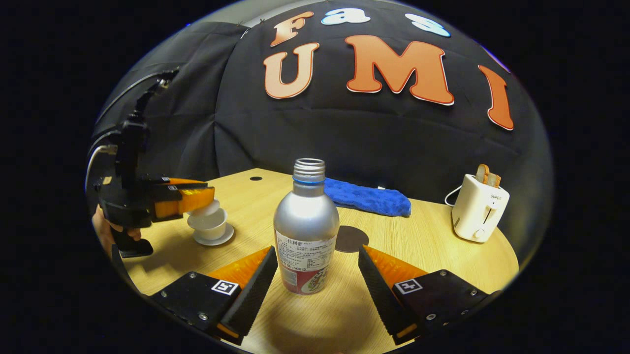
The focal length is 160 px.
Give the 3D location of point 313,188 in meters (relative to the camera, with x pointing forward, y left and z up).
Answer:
(0.122, 0.003, -0.007)

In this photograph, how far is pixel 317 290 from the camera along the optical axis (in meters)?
0.17

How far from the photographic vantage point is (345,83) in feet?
1.42

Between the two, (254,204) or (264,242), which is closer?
(264,242)

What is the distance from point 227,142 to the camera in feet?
2.40

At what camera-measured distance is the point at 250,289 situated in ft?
0.23

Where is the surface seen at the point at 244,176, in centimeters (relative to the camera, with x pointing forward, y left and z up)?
(63.9, 31.4, 2.0)

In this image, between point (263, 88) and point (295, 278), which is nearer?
point (295, 278)

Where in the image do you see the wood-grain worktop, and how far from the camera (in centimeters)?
(433, 235), 29.2 centimeters

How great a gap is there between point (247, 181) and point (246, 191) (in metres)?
0.10

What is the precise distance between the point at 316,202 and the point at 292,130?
54.3cm

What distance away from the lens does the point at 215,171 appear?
0.77 meters

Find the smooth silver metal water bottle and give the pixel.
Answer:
(306, 221)

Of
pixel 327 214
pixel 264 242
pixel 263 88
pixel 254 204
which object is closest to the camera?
pixel 327 214

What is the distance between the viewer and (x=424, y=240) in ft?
0.93

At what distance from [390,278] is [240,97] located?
35.56 inches

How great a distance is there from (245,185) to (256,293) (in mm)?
527

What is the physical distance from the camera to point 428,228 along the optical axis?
1.067ft

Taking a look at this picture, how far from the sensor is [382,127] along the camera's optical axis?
1.483 ft
